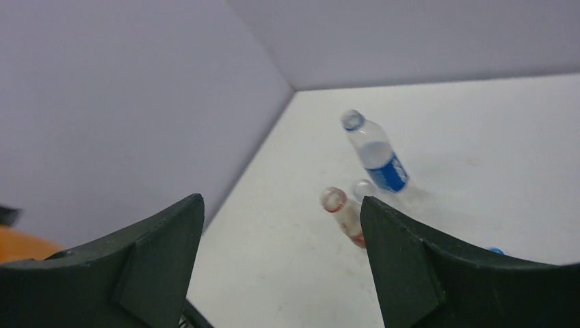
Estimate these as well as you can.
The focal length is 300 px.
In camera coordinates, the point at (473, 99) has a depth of 60.0 centimeters.
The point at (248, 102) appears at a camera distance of 90.5 centimeters.
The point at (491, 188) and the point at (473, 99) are 21.5 centimeters apart.
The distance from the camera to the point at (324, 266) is 56.5 centimeters.
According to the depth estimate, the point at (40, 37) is 57.1 centimeters from the camera.
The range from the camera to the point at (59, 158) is 61.1 centimeters.
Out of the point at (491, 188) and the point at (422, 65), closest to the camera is the point at (491, 188).
